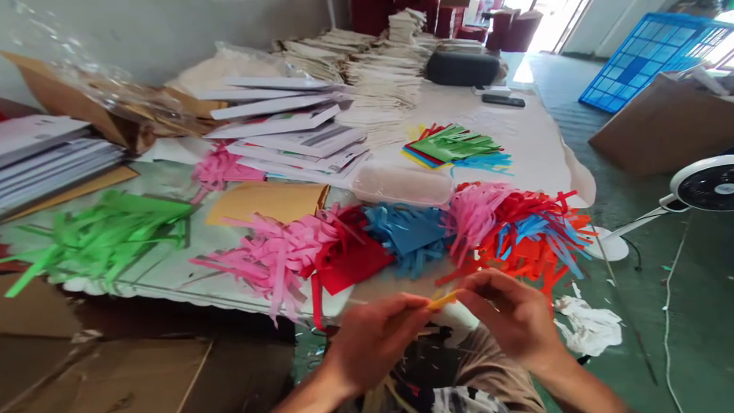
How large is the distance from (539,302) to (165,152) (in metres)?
0.796

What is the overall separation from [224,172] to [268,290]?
14.38 inches

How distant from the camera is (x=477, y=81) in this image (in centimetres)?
99.1

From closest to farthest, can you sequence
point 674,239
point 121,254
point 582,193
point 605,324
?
point 605,324, point 121,254, point 582,193, point 674,239

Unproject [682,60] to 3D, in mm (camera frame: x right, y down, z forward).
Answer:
(2934, -1809, 1938)

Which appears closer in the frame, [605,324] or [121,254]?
[605,324]

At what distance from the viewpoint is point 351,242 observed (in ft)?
1.352

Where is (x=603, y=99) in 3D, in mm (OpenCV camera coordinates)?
(2781, -1669, 2565)

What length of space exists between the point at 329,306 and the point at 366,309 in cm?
15.6

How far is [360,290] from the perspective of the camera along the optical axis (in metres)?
0.385

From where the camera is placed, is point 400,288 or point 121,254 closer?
point 400,288

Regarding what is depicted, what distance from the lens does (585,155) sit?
1.956m

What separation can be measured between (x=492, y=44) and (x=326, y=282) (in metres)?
2.212

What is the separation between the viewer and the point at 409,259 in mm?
396

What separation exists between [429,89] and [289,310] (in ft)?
3.519

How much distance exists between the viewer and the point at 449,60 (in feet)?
3.195

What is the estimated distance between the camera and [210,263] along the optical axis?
429 mm

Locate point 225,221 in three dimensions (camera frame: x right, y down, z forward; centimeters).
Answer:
(-23.4, 3.7, 46.4)

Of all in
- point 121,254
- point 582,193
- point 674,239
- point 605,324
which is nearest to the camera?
point 605,324

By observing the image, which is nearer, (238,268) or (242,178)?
(238,268)

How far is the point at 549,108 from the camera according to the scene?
2614 mm

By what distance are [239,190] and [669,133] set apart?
269.9 cm

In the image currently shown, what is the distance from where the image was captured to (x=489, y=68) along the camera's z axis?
96.8 cm
